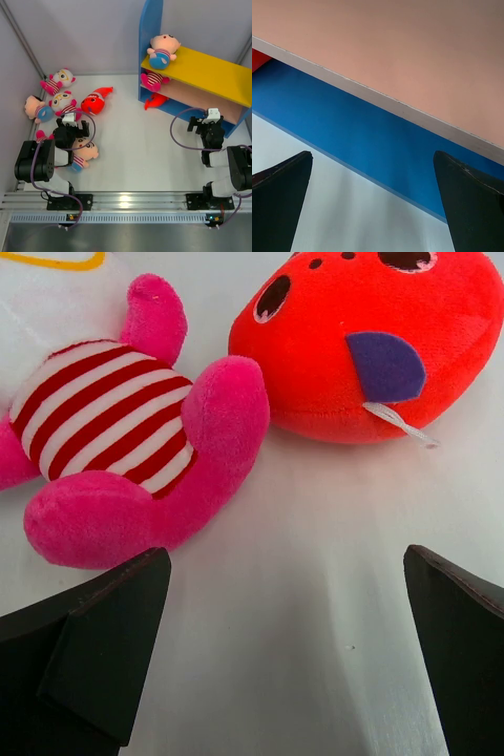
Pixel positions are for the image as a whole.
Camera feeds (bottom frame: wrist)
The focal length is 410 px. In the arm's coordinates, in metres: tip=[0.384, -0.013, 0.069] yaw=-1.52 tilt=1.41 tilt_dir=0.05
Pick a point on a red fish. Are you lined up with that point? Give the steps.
Red fish: pixel (372, 336)
Going straight down, the gripper lands at: (284, 600)
Offset right in the image ~ 0.033 m
Offset up in the image ~ 0.078 m
Image right, in the arm's axes = (cos(yaw), sin(yaw)) = (cos(-1.52), sin(-1.52)) = (0.051, -0.999)
Image up, in the arm's axes = (-sin(yaw), cos(yaw)) = (0.999, 0.051)
Move = offset right * image right + offset up * image up = 0.033 * (0.051, -0.999) + 0.078 * (0.999, 0.051) = (0.080, -0.029) m
Target = tip + move = (0.384, -0.013) + (0.080, -0.029) = (0.464, -0.042) m
Length of the move = sqrt(0.080**2 + (-0.029)**2) = 0.085 m
Lined up (within 0.02 m)? 0.085 >= 0.02, so no
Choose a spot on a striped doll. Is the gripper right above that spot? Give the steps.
Striped doll: pixel (109, 425)
Going straight down, the gripper lands at: (284, 600)
Offset right in the image ~ -0.072 m
Offset up in the image ~ 0.051 m
Image right, in the arm's axes = (cos(yaw), sin(yaw)) = (cos(-1.52), sin(-1.52)) = (0.051, -0.999)
Image up, in the arm's axes = (-sin(yaw), cos(yaw)) = (0.999, 0.051)
Move = offset right * image right + offset up * image up = -0.072 * (0.051, -0.999) + 0.051 * (0.999, 0.051) = (0.047, 0.075) m
Target = tip + move = (0.384, -0.013) + (0.047, 0.075) = (0.431, 0.062) m
Length of the move = sqrt(0.047**2 + 0.075**2) = 0.089 m
Lined up (within 0.02 m)? 0.089 >= 0.02, so no
